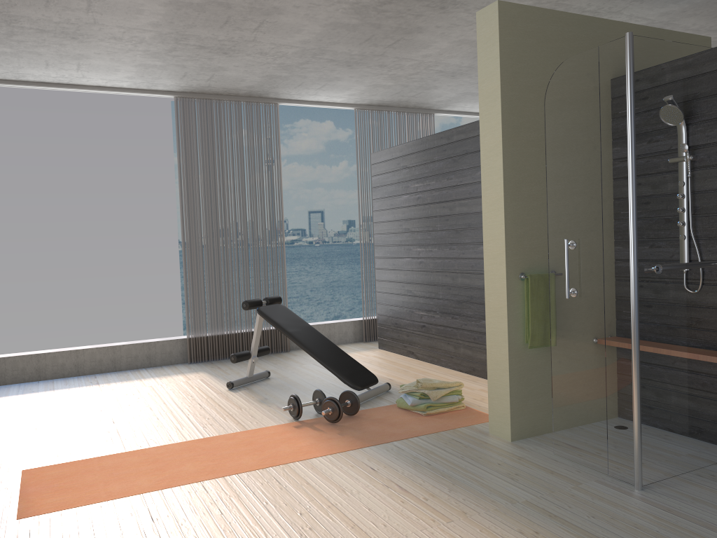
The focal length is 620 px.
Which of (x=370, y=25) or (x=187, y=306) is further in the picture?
(x=187, y=306)

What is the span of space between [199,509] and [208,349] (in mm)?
3824

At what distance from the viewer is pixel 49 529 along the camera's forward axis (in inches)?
106

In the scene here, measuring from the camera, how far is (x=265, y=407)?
458 cm

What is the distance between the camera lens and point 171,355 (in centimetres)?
639

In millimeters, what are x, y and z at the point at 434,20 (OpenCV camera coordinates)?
(550, -1797, 4494)

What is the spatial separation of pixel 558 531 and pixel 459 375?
287 cm

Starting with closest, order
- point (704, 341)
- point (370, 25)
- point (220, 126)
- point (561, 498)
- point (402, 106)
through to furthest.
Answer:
point (561, 498) → point (704, 341) → point (370, 25) → point (220, 126) → point (402, 106)

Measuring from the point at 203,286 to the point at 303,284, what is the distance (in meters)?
30.0

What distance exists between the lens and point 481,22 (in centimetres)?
362

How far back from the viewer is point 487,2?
13.7 ft

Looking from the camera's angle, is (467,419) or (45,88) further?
(45,88)

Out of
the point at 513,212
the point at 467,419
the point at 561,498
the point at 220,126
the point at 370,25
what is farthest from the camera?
the point at 220,126

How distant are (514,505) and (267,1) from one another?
3304mm

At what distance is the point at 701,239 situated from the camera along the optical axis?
3.01 m

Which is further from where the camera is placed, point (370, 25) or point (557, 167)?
point (370, 25)

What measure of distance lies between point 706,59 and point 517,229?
1.24 meters

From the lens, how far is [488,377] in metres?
3.75

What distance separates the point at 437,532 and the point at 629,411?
1.08 m

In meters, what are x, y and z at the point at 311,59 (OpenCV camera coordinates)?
(-0.40, -1.80, 5.32)

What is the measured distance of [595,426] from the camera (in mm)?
3059

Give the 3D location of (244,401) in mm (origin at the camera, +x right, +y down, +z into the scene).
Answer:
(-878, 1019, 4792)

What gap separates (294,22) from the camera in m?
4.41
